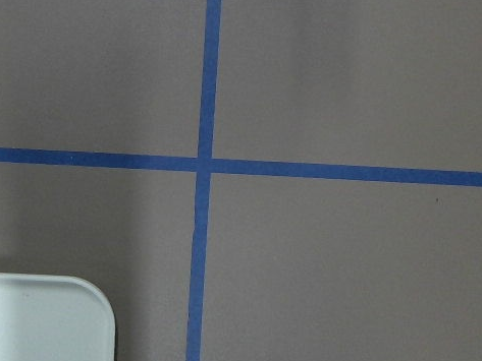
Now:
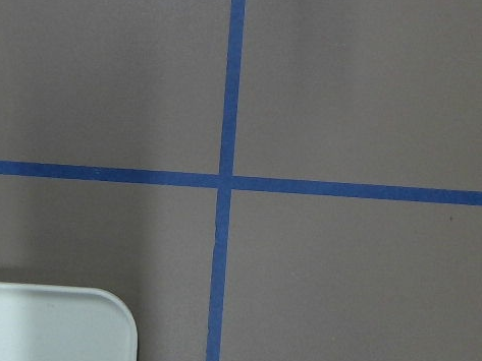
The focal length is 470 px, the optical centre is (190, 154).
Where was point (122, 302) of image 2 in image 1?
[99, 289]
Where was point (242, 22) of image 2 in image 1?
out of view
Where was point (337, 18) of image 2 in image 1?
out of view
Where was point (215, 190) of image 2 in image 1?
[194, 174]
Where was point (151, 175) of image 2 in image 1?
[128, 159]
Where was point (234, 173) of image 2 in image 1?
[213, 156]
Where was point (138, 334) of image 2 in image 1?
[115, 322]
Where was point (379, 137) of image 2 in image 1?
[364, 117]
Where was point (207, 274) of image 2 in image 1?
[187, 260]
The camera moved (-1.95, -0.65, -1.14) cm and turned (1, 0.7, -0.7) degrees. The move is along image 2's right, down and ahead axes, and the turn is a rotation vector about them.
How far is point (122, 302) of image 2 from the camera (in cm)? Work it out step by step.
In image 1: (99, 289)
Lens distortion: small
With the camera's turn undone = (99, 289) rotated by (-1, -0.7, 0.7) degrees = (91, 297)
Parallax in x = 91 - 122 = -31 px
Pixels from centre = 91 - 190 = -99 px
Depth = (focal length · move right - pixels from centre · move ahead) / parallax = (470 · (-1.95) - (-99) · (-1.14)) / (-31) = (-916.5 - 112.86) / (-31) = -1029.36 / (-31) = 33.2 cm
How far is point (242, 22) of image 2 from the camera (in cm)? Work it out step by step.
In image 1: out of view, so can't triangulate
Depth by eye ≈ 34.0 cm
